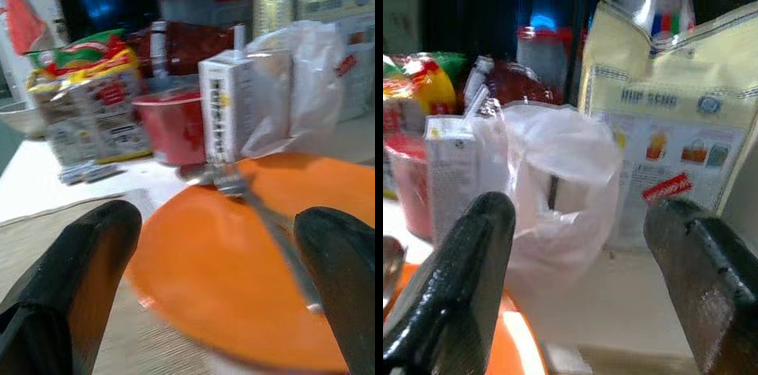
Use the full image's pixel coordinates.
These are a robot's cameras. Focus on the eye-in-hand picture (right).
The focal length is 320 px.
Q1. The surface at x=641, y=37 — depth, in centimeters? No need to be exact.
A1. About 28 cm from the camera.

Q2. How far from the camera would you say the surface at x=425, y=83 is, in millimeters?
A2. Somewhere near 347 mm.

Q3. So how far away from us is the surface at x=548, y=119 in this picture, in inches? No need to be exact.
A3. It's about 7 in away.

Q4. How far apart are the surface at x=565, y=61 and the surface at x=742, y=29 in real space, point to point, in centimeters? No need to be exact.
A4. About 20 cm.

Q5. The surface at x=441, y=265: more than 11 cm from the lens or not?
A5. No.

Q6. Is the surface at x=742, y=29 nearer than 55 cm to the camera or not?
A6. Yes.

